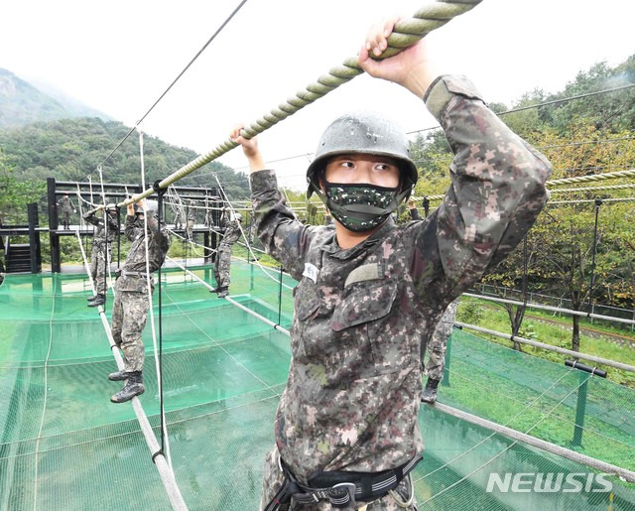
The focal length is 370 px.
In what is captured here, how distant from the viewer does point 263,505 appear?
1097mm

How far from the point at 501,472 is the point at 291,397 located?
2.30m

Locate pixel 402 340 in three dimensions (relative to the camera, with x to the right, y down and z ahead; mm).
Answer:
(202, 203, 877)

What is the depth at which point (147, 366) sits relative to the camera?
4.13 metres

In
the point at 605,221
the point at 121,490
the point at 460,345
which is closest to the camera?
the point at 121,490

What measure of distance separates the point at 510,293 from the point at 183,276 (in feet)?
35.7

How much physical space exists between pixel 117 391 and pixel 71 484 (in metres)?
1.24

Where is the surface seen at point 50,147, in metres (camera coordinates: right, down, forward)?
(-23.03, -9.31, 31.78)

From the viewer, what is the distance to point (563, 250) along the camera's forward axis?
9.03 meters

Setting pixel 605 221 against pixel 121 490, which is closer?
pixel 121 490

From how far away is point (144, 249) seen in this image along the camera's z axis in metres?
3.71

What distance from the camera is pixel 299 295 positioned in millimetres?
1091

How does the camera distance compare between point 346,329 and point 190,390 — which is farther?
point 190,390

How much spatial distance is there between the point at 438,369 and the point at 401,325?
2.68 m

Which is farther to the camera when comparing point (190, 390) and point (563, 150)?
point (563, 150)

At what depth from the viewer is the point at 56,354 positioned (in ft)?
14.4

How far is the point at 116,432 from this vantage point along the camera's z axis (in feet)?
9.36

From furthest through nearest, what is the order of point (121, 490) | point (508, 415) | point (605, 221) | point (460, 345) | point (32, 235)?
point (32, 235) > point (605, 221) > point (460, 345) > point (508, 415) > point (121, 490)

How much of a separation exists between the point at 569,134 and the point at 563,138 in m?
0.14

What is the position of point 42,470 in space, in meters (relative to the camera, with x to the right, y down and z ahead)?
(-1.83, 1.43, 2.46)

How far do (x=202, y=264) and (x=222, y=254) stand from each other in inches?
210

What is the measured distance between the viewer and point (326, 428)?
919 mm

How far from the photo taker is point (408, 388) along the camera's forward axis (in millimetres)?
917
